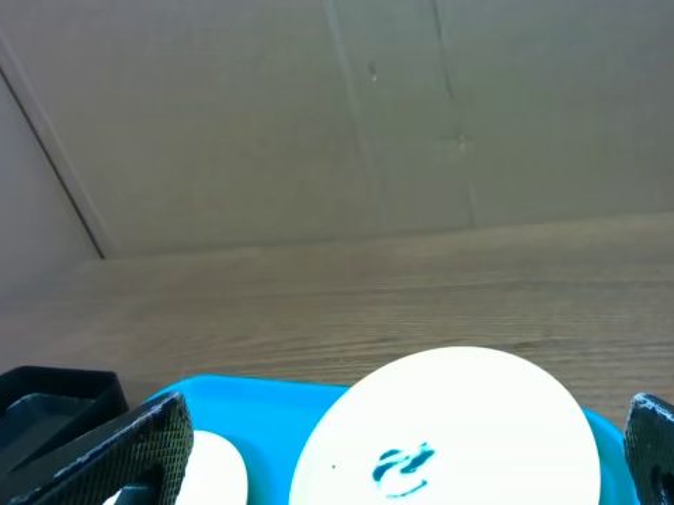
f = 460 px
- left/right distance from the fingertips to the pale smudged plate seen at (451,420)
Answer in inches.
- right: 1.2 inches
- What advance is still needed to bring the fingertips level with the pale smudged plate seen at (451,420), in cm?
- roughly 17.0 centimeters
